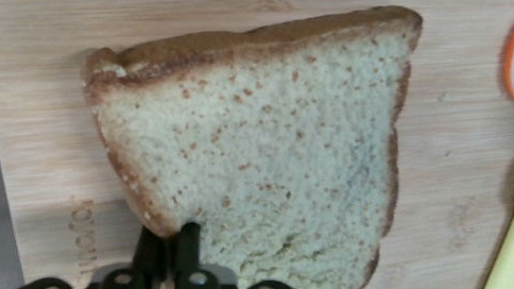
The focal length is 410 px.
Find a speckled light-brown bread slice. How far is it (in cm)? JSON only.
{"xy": [255, 135], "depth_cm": 13.4}
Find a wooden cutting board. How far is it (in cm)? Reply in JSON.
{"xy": [38, 12], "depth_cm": 13.0}
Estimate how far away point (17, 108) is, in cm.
14.0
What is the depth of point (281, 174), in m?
0.142
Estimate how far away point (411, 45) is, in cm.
13.5
